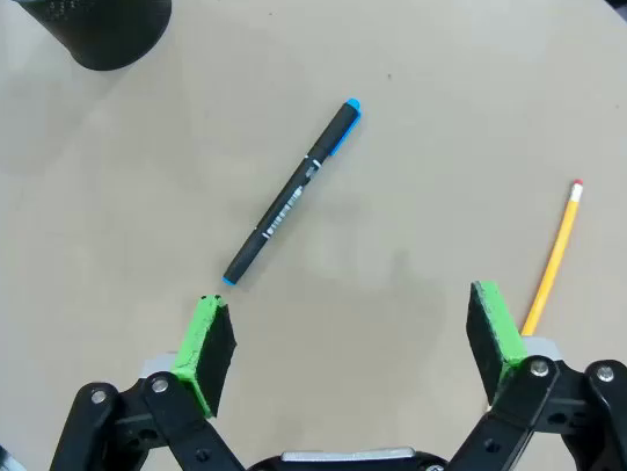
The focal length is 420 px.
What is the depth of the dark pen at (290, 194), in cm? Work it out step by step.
True size ≈ 13.1 cm
Edge pixels: (226, 283), (358, 102)
Size in pixels = √((358 − 226)² + (283 − 102)²) = 224 px
Distance from the camera = focal length × true size / size in pixels = 420 × 13.1 / 224 = 24.6 cm
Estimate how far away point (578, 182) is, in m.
0.273
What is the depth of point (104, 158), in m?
0.231
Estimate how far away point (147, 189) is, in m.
0.234
